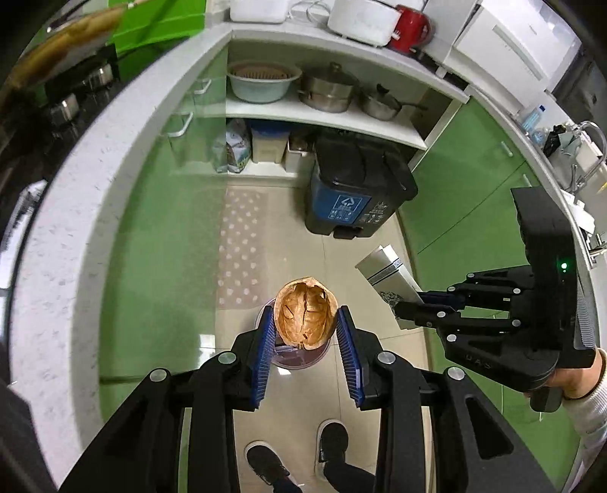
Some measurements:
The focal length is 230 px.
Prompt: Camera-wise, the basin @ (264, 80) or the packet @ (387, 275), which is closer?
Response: The closer one is the packet.

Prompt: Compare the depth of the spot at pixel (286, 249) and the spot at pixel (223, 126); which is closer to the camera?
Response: The spot at pixel (223, 126) is in front.

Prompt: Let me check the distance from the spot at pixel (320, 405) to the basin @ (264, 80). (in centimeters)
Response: I'd say 121.8 cm.

